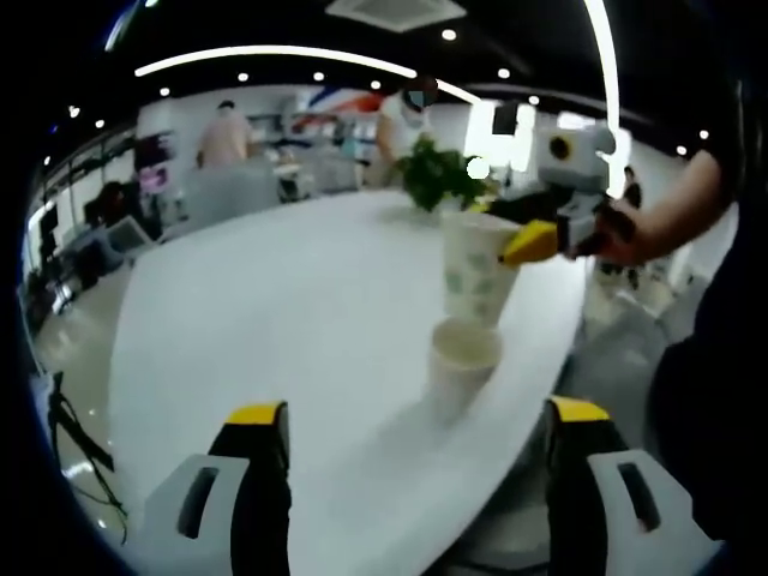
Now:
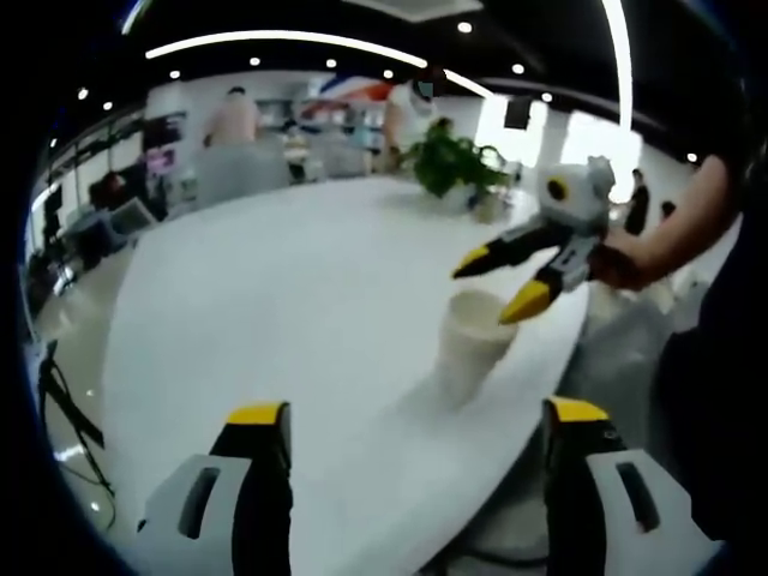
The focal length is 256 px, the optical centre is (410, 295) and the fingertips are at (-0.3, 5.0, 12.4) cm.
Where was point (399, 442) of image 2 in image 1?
[394, 458]
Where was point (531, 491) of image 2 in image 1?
[526, 499]
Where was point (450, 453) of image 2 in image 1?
[445, 466]
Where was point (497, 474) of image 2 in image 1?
[493, 482]
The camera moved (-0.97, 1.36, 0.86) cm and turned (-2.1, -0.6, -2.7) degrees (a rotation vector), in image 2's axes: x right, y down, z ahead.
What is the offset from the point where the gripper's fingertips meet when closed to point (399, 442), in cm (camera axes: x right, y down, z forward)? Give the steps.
Same point in image 1: (394, 458)
Lens distortion: too large to triangulate
Estimated depth ~ 22.8 cm
Right of the camera ~ -1.2 cm
Down from the camera ~ 14.8 cm
Offset = (right, down, depth) - fingertips = (-1.2, 14.8, 22.8) - (-0.3, 5.0, 12.4) = (-0.9, 9.8, 10.4) cm
If I closed now, would that point be between the fingertips? no
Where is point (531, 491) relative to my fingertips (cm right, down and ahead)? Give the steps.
Same point in image 1: (526, 499)
Lens distortion: too large to triangulate
Estimated depth ~ 17.9 cm
Right of the camera ~ 12.1 cm
Down from the camera ~ 19.7 cm
Offset = (right, down, depth) - fingertips = (12.1, 19.7, 17.9) - (-0.3, 5.0, 12.4) = (12.4, 14.7, 5.5) cm
If I closed now, would that point be between the fingertips? no
